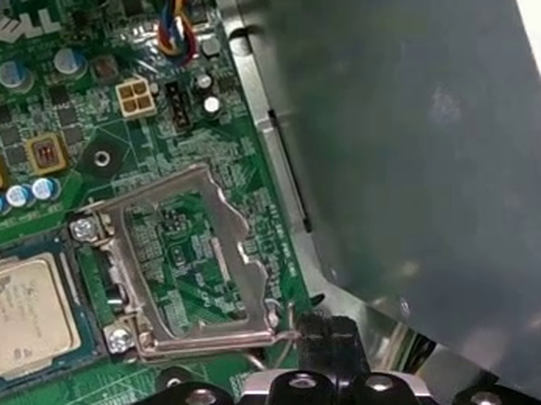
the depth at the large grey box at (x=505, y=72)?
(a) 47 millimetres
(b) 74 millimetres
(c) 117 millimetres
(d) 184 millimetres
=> b
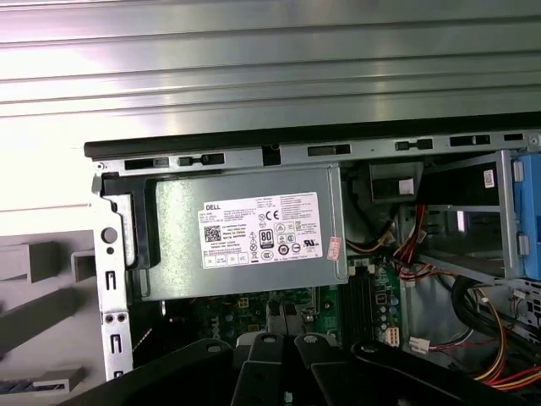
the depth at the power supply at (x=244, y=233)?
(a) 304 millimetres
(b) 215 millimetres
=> b
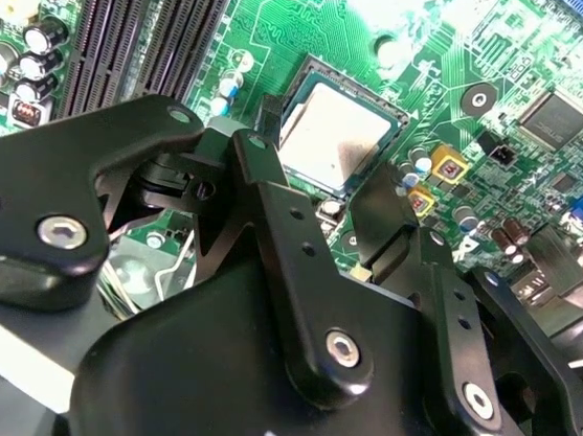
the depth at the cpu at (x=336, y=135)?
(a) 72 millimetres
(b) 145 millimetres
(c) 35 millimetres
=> b
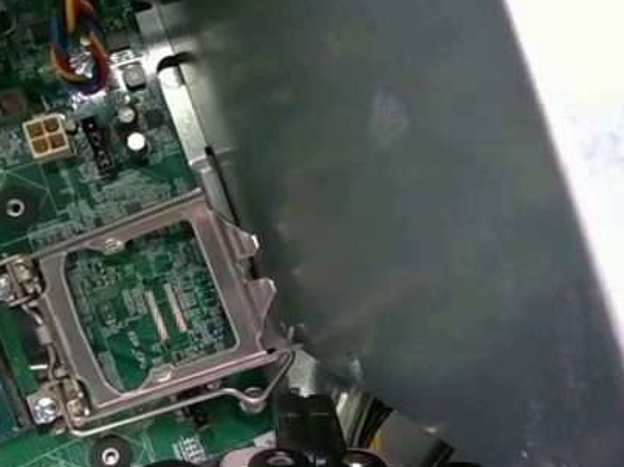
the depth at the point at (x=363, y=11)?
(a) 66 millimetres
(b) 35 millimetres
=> a
